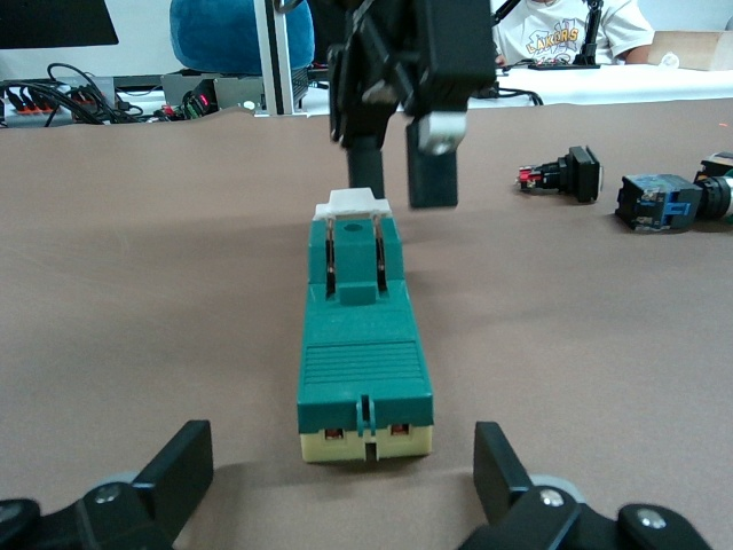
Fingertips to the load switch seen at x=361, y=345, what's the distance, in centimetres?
4.0cm
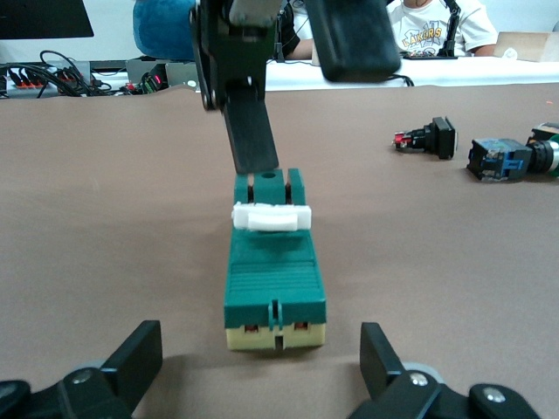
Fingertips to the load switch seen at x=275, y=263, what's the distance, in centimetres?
3.9cm
